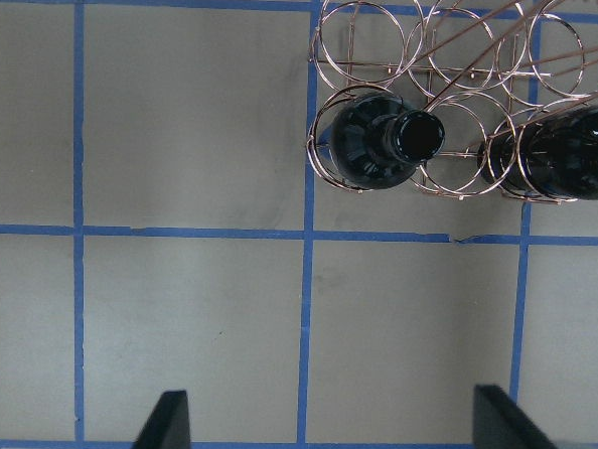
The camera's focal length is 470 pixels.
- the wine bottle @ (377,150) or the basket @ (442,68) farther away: the basket
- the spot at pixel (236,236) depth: 19.7in
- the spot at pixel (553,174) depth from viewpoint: 14.2in
